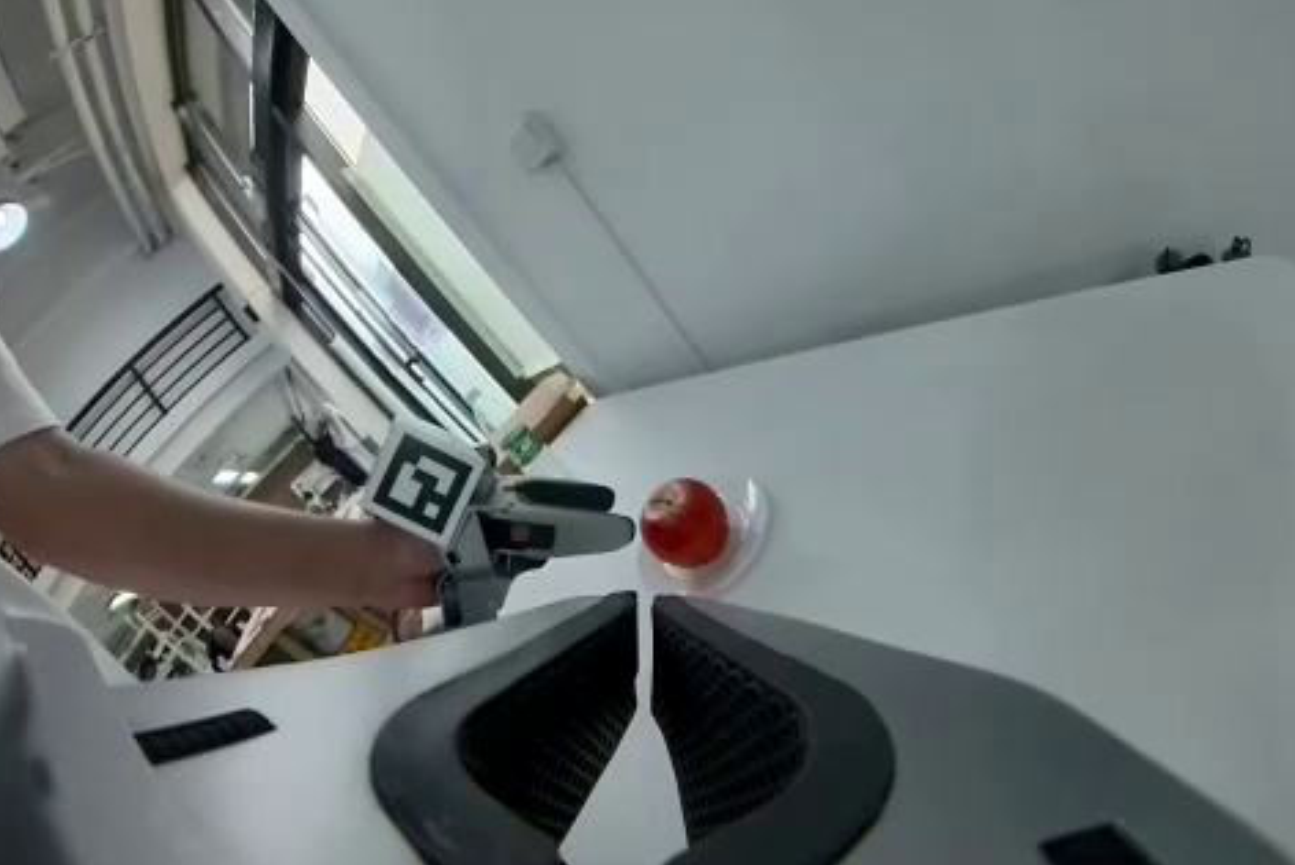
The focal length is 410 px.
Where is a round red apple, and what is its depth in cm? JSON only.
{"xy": [681, 517], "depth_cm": 34.8}
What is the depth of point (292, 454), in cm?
333.4
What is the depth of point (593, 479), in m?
0.664
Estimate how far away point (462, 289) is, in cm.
166.3
